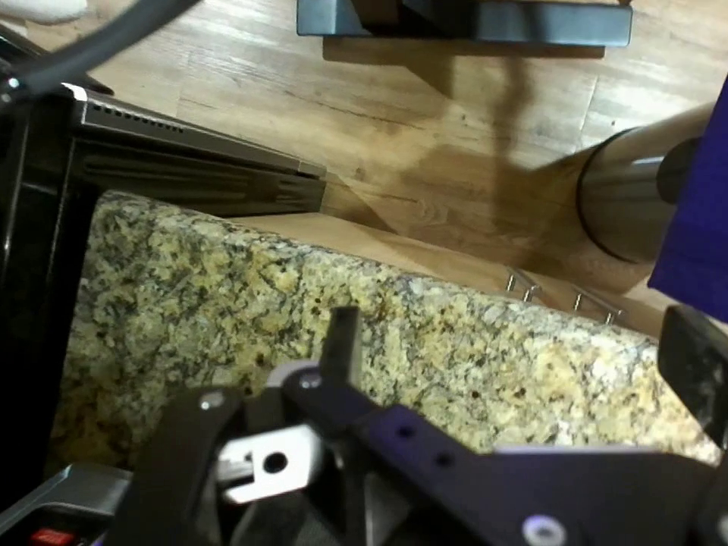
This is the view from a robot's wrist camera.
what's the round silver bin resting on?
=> the wood-look floor
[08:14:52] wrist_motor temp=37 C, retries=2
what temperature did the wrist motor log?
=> the wrist motor logged 37 c.
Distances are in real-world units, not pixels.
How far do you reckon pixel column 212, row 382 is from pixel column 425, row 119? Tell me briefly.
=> 92.5 centimetres or so.
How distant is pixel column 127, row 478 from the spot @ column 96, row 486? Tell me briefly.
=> My estimate is 2.1 centimetres.
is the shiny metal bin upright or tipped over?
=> upright
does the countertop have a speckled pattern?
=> yes, the countertop is speckled.
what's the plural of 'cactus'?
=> cacti or cactuses
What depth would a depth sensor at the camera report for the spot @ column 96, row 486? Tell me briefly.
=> 39.6 centimetres.
